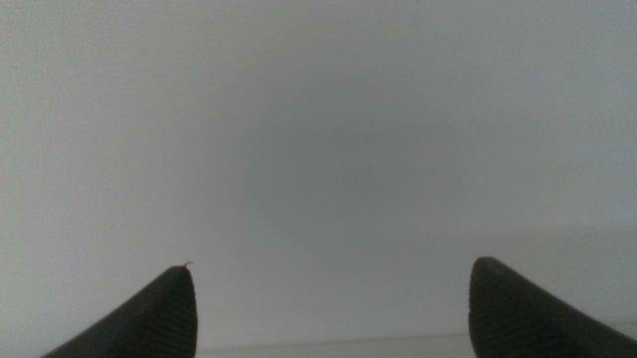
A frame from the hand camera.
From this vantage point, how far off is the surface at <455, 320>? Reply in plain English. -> It's roughly 711 millimetres from the lens.
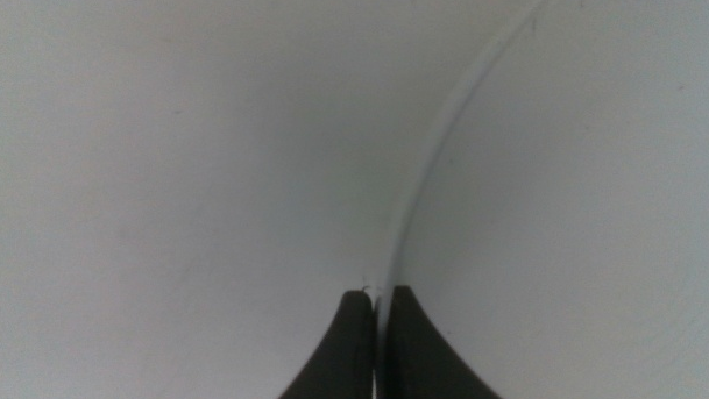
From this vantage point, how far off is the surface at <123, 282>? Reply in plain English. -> It's roughly 148 millimetres from the lens.
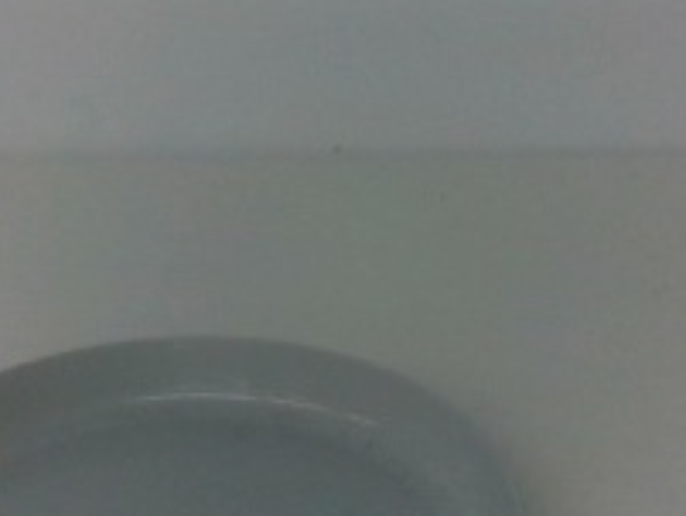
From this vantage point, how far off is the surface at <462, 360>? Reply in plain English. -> It's roughly 516 millimetres from the lens.
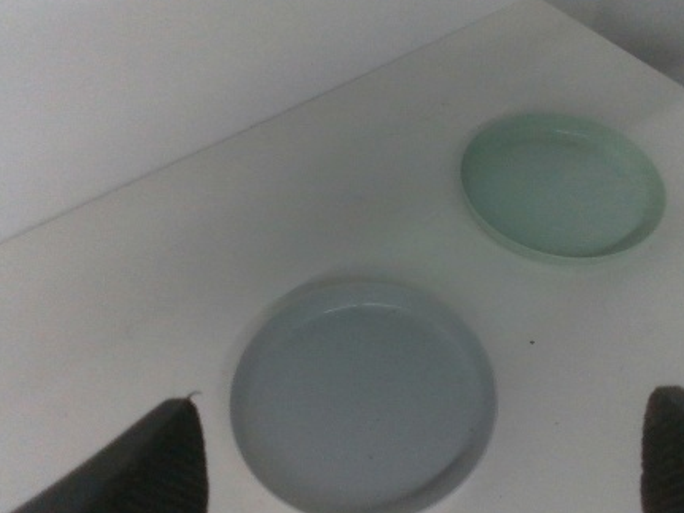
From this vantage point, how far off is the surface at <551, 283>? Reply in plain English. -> It's roughly 607 millimetres from the lens.
